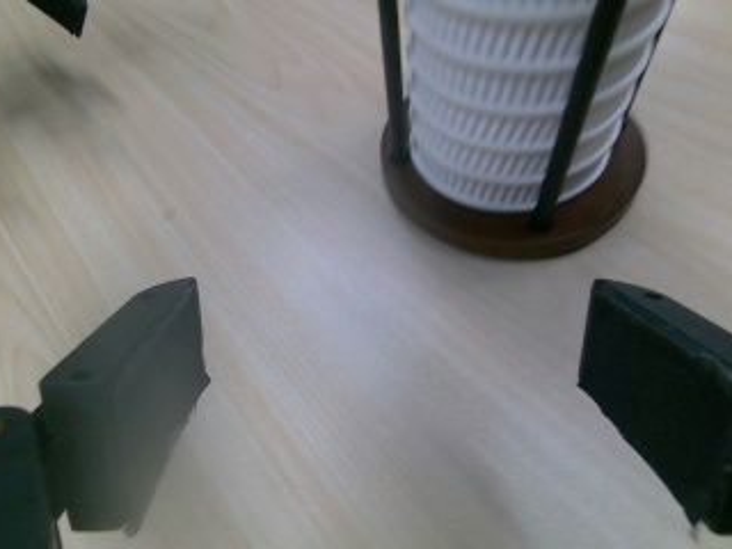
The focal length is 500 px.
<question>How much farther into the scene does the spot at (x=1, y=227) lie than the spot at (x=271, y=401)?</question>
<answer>about 0.058 metres</answer>
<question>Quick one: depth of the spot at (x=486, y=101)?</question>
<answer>about 0.152 metres</answer>
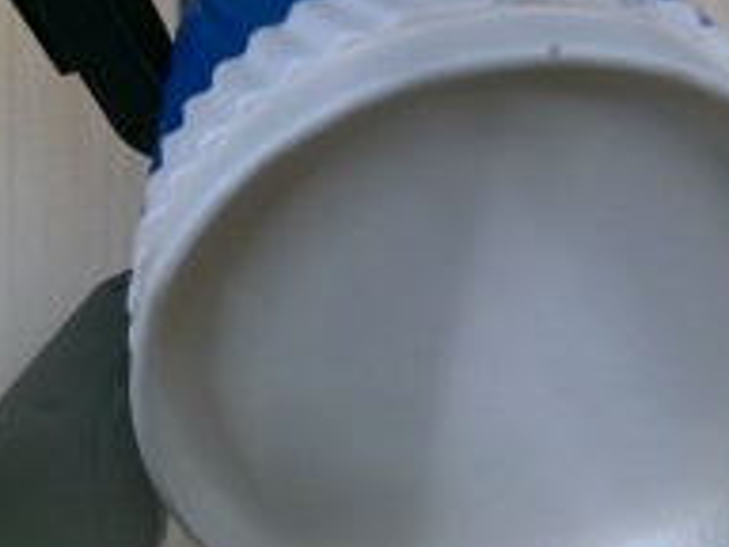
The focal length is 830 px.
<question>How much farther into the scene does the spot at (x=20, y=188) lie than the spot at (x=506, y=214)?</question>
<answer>about 0.149 metres</answer>
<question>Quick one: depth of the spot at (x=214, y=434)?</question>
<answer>about 0.073 metres</answer>
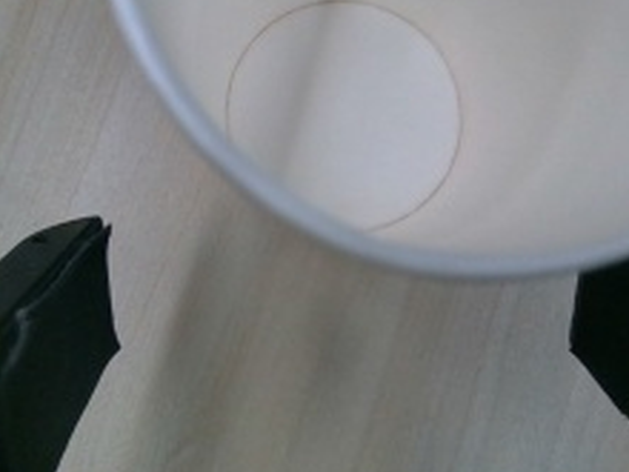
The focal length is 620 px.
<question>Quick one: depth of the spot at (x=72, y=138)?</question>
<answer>about 0.145 metres</answer>
